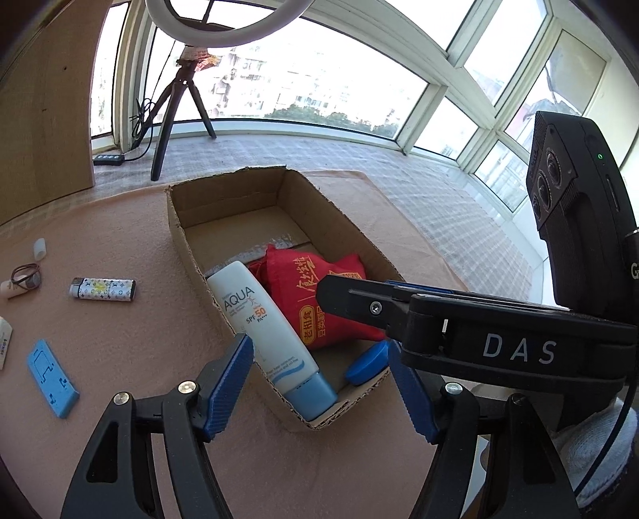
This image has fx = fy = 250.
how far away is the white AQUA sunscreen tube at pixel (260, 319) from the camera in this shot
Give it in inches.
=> ~7.2 in
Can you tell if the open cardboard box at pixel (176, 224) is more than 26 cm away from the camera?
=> no
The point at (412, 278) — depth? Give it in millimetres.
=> ~363 mm
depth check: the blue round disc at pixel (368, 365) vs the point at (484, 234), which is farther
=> the point at (484, 234)
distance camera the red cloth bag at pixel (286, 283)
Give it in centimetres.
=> ~21.7 cm
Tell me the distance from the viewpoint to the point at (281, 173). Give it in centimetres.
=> ~30.7 cm
